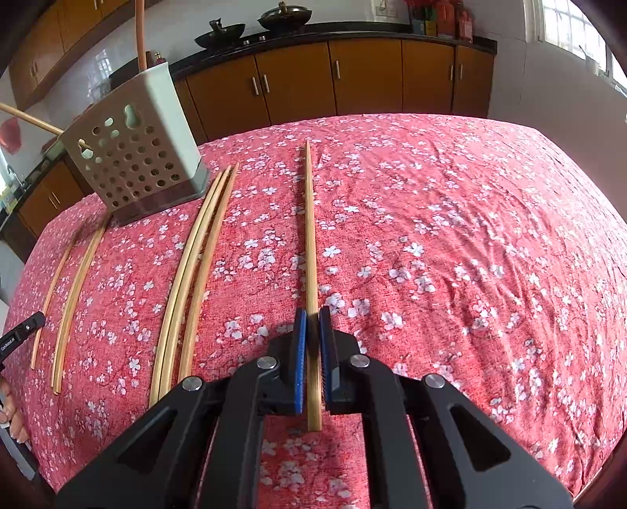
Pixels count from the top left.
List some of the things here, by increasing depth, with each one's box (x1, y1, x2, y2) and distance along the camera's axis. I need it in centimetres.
wooden kitchen cabinet: [402, 40, 455, 114]; 101.1 cm
wooden kitchen cabinet: [328, 38, 403, 115]; 103.0 cm
wooden kitchen cabinet: [187, 56, 270, 141]; 105.0 cm
wooden kitchen cabinet: [255, 42, 336, 125]; 105.2 cm
wooden kitchen cabinet: [174, 78, 208, 145]; 107.7 cm

